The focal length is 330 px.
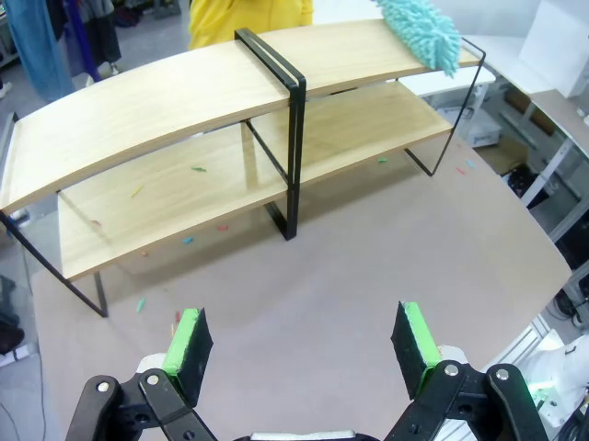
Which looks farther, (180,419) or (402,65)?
(402,65)

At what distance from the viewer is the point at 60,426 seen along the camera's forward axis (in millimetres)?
434

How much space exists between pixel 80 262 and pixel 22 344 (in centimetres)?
146.6

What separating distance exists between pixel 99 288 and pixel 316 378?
458 millimetres

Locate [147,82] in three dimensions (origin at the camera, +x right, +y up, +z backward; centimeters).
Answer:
(-20.7, 20.2, -41.0)

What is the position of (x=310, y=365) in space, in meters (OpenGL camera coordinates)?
(0.028, -0.242, -0.544)

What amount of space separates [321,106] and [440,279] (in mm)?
438

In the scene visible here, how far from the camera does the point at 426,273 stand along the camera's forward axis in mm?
649

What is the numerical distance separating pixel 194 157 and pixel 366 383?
0.504 m

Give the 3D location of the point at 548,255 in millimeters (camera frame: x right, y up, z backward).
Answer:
(652, -78, -683)

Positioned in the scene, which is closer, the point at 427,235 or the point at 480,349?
the point at 480,349

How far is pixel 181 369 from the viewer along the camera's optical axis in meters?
0.100

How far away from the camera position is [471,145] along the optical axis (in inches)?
79.21

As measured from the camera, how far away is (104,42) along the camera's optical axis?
1.996m

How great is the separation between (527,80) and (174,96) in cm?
184.2

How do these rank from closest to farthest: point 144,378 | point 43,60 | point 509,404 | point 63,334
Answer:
point 509,404
point 144,378
point 63,334
point 43,60

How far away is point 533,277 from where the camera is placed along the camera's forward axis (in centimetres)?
64.9

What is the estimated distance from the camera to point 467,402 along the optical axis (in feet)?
0.271

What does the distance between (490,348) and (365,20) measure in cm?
69.6

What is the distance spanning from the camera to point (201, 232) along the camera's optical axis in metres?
0.680

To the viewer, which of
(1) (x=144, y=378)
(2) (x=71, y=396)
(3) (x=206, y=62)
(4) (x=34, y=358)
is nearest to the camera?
(1) (x=144, y=378)

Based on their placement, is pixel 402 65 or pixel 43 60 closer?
pixel 402 65

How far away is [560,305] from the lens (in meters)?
1.473
